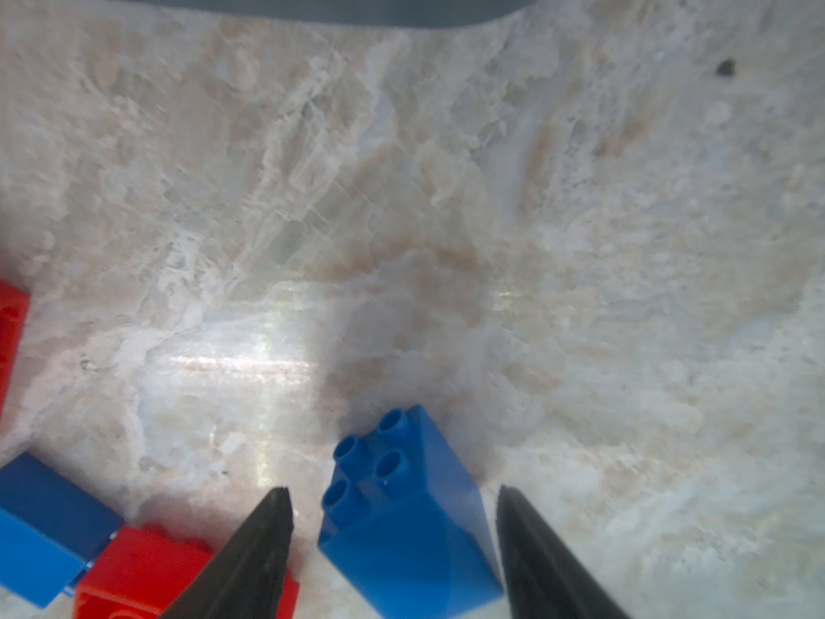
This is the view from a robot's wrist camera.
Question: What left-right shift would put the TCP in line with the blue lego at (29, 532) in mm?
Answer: left 113

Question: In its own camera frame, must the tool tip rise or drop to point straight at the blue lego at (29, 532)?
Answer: down

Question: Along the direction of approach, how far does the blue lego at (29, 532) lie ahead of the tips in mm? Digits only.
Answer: 7

